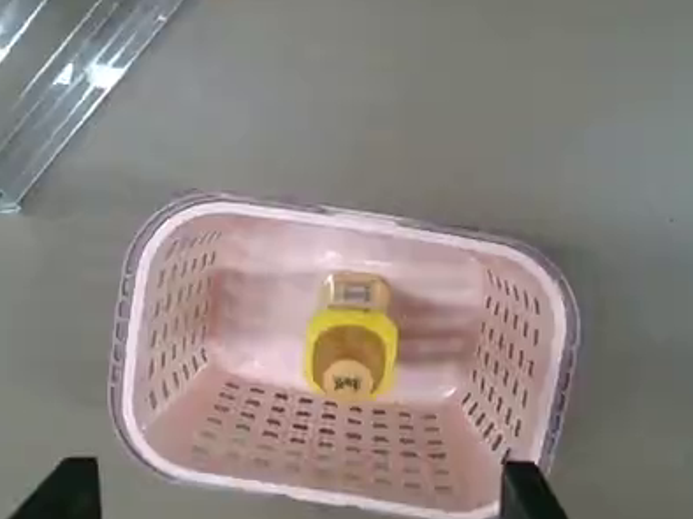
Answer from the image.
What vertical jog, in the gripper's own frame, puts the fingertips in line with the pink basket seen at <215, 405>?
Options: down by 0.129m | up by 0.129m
down by 0.129m
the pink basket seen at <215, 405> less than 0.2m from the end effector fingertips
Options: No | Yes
No
